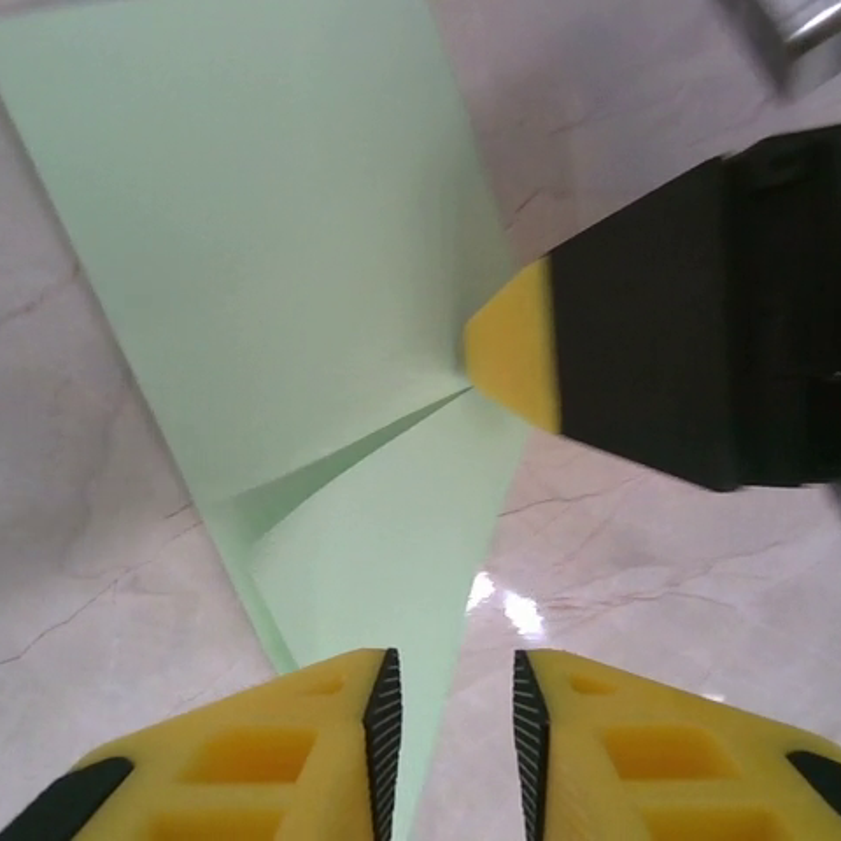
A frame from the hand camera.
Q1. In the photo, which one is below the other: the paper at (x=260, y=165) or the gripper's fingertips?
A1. The gripper's fingertips

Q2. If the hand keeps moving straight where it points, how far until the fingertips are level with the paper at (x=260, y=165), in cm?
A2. 8.9 cm

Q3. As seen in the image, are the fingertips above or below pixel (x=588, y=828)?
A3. Above

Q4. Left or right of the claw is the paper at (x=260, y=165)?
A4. Left

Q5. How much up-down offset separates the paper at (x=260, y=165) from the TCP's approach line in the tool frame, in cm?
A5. 5.7 cm up

